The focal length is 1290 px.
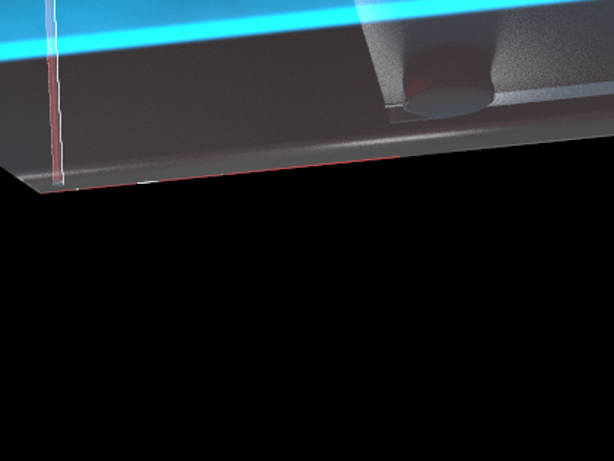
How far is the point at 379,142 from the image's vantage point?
82 cm

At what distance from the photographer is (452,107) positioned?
0.76 metres

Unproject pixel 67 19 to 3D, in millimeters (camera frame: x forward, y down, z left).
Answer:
(612, -95, 107)

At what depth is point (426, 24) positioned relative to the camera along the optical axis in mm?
637

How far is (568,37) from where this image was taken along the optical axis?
66cm

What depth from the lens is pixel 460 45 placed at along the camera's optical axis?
67cm

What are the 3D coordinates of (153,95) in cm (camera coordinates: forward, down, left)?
(72, -7, 8)

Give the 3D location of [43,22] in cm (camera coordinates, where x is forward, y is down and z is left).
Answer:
(61, -9, 12)

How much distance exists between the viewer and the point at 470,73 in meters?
0.71

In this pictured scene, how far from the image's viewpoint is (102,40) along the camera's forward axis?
0.64 meters

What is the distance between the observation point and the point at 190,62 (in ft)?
2.20

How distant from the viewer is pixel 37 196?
249 centimetres
